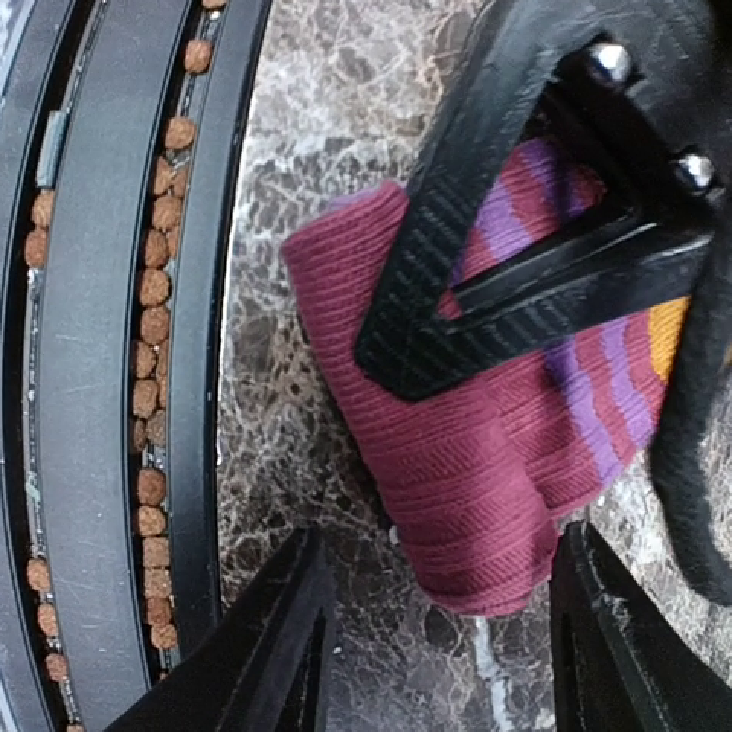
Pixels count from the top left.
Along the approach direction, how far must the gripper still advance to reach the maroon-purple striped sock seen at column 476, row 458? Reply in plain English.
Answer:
Ignoring sideways offset, the maroon-purple striped sock seen at column 476, row 458 is ahead of the fingertips along the approach axis by 0.8 inches.
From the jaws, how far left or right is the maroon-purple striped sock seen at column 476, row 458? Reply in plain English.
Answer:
Compared with the fingertips, the maroon-purple striped sock seen at column 476, row 458 sits off to the side by 0.2 inches right.
